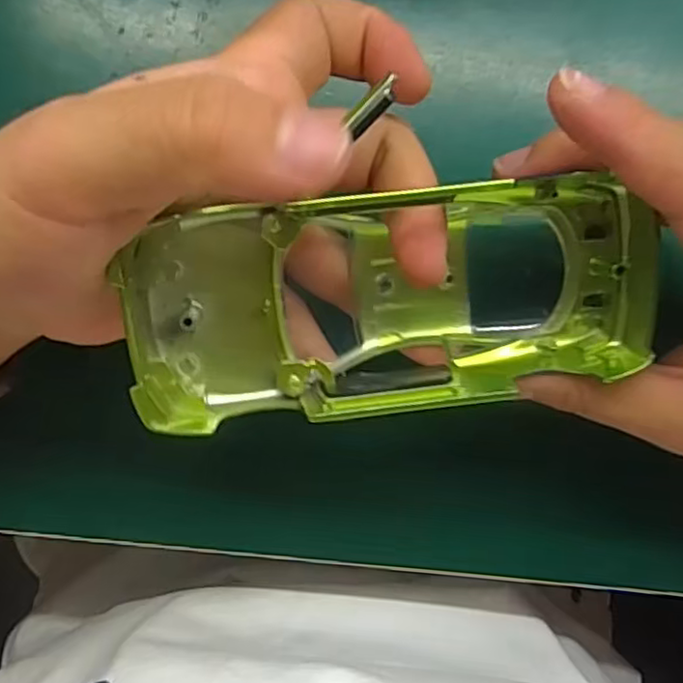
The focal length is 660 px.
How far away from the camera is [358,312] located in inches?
7.45

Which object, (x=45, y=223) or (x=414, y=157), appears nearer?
(x=45, y=223)

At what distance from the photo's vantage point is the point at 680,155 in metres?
0.14

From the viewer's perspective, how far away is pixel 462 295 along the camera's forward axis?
0.19 meters

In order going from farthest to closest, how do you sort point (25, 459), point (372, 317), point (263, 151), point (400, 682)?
point (25, 459) > point (400, 682) > point (372, 317) > point (263, 151)

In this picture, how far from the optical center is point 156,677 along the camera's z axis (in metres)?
0.21

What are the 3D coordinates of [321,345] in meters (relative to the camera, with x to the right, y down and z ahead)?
(-0.006, 0.001, 0.189)

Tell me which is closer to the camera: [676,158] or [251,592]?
[676,158]

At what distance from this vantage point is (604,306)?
18.4 cm

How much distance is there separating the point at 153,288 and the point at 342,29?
7.9 cm

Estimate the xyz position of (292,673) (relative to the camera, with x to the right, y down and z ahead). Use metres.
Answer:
(-0.016, 0.109, 0.210)

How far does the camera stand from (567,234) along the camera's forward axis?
18.1 centimetres

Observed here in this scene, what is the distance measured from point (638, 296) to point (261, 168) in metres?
0.11

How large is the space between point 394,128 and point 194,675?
179 millimetres

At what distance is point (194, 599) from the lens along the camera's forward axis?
0.26 m

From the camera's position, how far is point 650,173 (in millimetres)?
143

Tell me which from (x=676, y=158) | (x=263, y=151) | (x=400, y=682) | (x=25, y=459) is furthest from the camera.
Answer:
(x=25, y=459)

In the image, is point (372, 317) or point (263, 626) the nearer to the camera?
point (372, 317)

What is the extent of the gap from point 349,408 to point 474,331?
4.9 centimetres

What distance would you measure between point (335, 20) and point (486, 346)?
93 millimetres

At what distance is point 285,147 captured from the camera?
115 mm

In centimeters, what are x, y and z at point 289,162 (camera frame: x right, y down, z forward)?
(-0.9, -3.1, 11.5)
